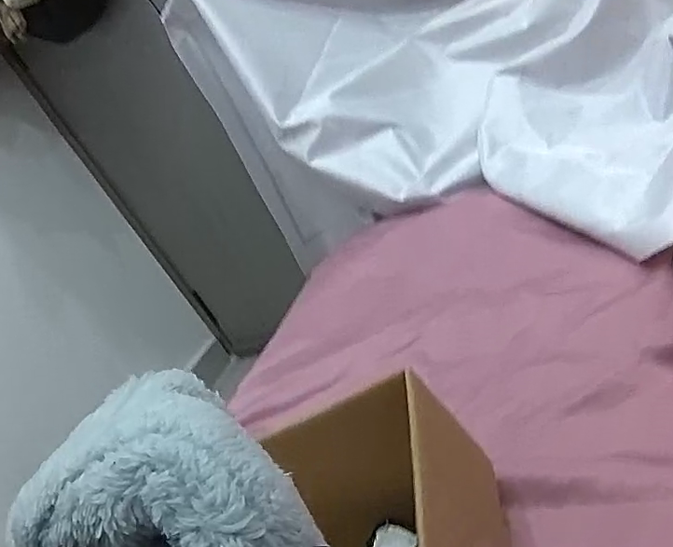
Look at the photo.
How much more depth does point (x=65, y=198) have than point (x=443, y=198)? Report lengths in centimetres. No need to be exact. Say it as you would aloud.
Answer: Eighty-seven centimetres
What's farther from the viewpoint: point (x=517, y=348) or point (x=176, y=344)?
Answer: Point (x=176, y=344)
Can you tell how far point (x=289, y=272) is from the camera? Report lengths in centimetres. No need to be exact. Say it as you would aloud.
Answer: One hundred fifty-four centimetres
Determine the additional camera distance of point (x=53, y=133) over point (x=198, y=422). Report lengths in centimetres. No need to be exact. Say it as you would aloud.
Answer: One hundred forty centimetres
Length of the straight line joining point (x=53, y=133) and point (x=176, y=344)? Report lengths in centimetres. No need to be exact. Say it as you would aloud.
Answer: Sixty centimetres
